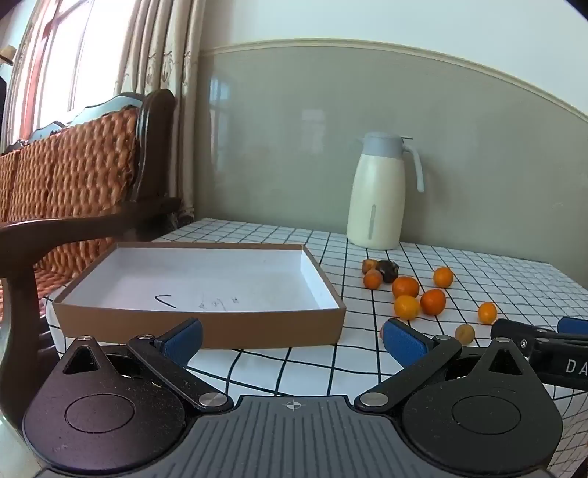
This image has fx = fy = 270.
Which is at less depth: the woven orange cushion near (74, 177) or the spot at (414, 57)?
the spot at (414, 57)
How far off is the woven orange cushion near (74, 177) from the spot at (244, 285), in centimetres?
about 75.3cm
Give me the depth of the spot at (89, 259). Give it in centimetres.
about 64.4cm
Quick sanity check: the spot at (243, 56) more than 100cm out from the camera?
no
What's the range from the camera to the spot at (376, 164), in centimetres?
about 56.9cm
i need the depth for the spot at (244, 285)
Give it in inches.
about 15.7in
